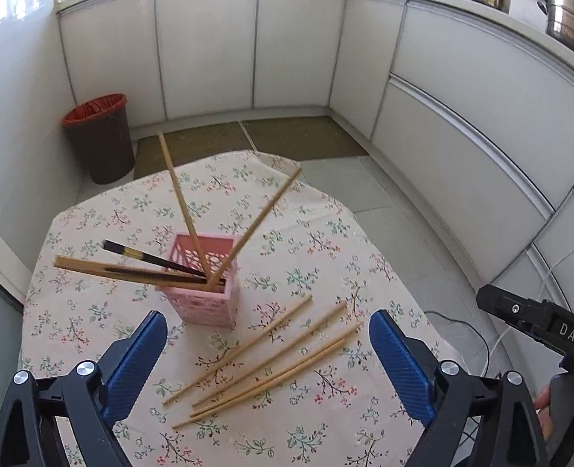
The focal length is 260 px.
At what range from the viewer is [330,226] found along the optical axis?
0.448 metres

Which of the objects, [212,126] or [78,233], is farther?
[212,126]

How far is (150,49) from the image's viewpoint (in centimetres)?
74.8

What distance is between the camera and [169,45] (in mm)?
770

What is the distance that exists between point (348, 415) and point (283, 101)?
1266mm

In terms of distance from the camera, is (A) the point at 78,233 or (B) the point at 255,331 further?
(A) the point at 78,233

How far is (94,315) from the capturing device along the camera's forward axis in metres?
0.288

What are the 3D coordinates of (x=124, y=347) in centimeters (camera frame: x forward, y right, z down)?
(7.6, -5.9, 4.1)

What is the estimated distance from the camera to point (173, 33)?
28.84 inches

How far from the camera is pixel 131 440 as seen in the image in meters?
0.194

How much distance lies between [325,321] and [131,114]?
1.139 m

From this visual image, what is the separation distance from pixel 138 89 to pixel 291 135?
28.45 inches

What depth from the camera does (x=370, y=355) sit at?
12.10 inches

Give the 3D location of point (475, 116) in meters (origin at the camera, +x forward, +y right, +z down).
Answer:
(0.544, 0.533, -0.329)

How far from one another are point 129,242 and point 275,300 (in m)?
0.258

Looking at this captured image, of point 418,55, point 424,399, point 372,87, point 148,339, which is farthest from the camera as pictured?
point 372,87

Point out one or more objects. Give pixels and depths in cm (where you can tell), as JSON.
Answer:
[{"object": "loose chopsticks", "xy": [266, 361], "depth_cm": 28.8}, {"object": "pink holder", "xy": [208, 288]}, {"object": "worktop", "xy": [270, 446], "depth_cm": 22.2}, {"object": "cabinets", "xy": [206, 49], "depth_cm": 84.5}]

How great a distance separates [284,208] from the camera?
18.51 inches
